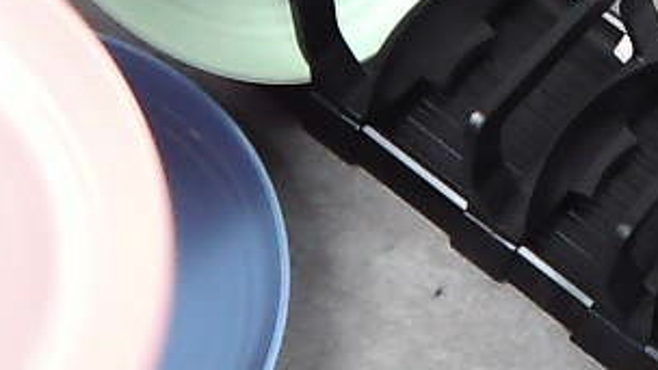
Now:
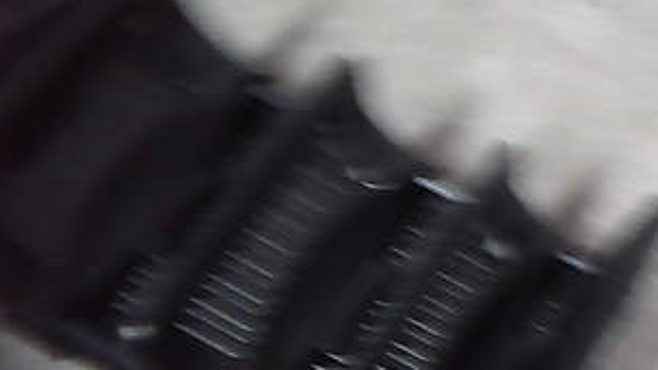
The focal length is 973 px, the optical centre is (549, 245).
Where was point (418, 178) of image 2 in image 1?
out of view
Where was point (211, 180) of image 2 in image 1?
[490, 38]
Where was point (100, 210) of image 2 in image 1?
[410, 38]
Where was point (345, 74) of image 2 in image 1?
out of view
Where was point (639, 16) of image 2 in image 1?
out of view
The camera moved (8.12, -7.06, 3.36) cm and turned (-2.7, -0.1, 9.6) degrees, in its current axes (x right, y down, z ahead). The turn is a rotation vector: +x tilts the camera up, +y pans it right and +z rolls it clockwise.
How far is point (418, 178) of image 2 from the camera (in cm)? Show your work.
In image 1: out of view, so can't triangulate
Estimated depth ≈ 33.6 cm
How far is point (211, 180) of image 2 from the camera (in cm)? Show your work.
In image 1: (490, 38)
Lens distortion: small
Without the rotation = (490, 38) rotated by (2.7, 0.1, -9.6) degrees = (453, 3)
Disparity in x = 453 − 211 = 242 px
Pixels from centre = 453 − 549 = -96 px
Depth = (focal length × move right − pixels from centre × move ahead) / disparity = (973 × 8.12 − (-96) × 3.36) / 242 = (7900.76 − (-322.56)) / 242 = 8223.32 / 242 = 34.0 cm
